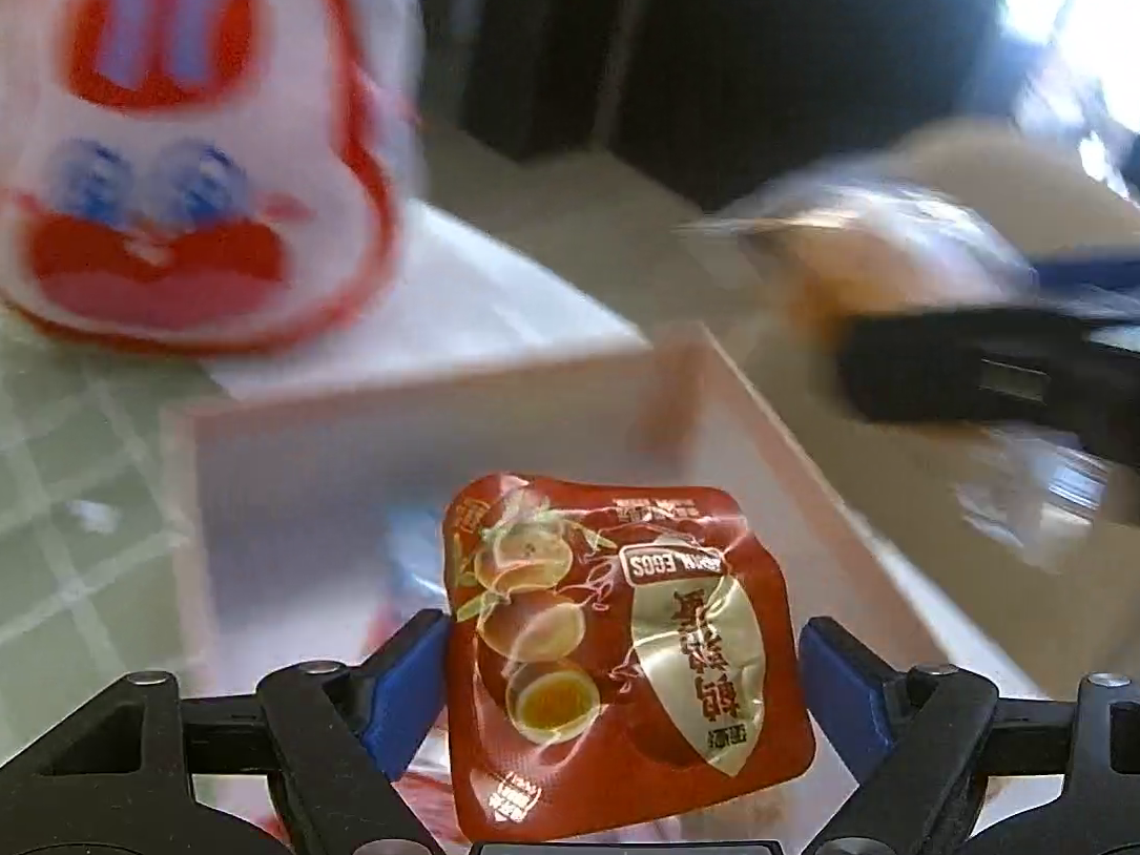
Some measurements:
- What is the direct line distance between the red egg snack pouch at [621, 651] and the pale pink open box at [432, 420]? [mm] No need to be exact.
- 154 mm
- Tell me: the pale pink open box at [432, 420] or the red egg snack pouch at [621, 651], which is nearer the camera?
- the red egg snack pouch
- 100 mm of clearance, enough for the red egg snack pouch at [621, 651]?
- yes
